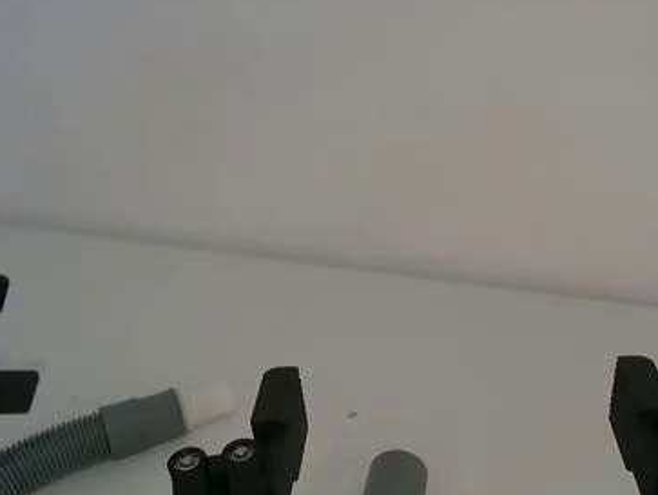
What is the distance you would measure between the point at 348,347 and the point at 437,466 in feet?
0.372

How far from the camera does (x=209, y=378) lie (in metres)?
0.423

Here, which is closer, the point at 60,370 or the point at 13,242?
the point at 60,370

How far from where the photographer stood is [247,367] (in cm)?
42.8

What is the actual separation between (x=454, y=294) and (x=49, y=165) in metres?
0.316

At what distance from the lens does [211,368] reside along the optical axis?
1.410 ft

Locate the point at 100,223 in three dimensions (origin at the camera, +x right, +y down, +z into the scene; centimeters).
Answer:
(-17.4, -1.7, 58.1)

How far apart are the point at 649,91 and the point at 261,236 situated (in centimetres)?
28.5

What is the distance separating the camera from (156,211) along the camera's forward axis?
55.8cm

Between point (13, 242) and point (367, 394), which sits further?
point (13, 242)

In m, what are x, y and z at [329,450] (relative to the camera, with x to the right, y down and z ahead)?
(0.000, 0.104, 0.360)

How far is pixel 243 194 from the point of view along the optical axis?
0.524m

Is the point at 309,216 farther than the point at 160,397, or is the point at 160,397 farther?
the point at 309,216

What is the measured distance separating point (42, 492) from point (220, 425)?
0.292 ft

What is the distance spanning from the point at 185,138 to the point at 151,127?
0.026 meters

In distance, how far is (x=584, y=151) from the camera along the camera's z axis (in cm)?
41.7

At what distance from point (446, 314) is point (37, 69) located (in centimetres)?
32.4

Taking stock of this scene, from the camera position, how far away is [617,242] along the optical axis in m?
0.437

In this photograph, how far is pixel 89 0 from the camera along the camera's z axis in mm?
486

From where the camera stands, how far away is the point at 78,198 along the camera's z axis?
57.4 cm

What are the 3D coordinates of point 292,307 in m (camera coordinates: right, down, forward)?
(-0.023, 0.040, 0.480)
